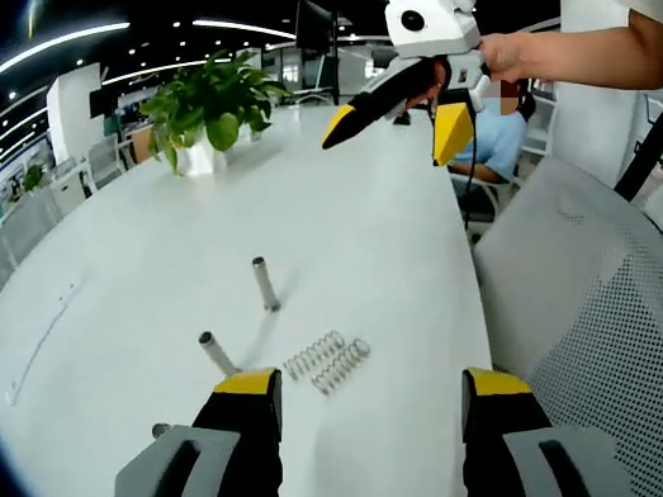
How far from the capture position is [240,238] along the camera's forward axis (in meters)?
0.36

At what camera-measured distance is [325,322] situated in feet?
0.78

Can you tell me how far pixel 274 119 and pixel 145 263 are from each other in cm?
113.8

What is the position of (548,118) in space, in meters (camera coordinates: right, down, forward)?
(1.807, -1.165, 1.542)

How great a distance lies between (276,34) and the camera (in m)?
4.35

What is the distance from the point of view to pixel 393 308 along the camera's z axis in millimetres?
243

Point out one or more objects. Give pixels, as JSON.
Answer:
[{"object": "mesh chair", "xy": [609, 340]}]

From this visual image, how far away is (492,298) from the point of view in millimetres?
247

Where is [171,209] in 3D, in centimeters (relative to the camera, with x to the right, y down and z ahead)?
(-32.2, -7.8, 46.6)

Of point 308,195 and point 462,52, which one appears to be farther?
point 308,195

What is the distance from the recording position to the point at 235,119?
522 mm

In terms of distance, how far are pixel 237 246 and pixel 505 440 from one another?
346 mm

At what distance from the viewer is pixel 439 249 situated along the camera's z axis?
31.2 cm

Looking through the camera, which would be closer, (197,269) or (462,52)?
(462,52)

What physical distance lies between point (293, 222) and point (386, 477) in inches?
12.94

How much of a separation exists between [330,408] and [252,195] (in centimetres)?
39.4

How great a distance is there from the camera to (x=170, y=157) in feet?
1.85

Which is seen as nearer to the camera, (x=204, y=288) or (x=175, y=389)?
(x=175, y=389)
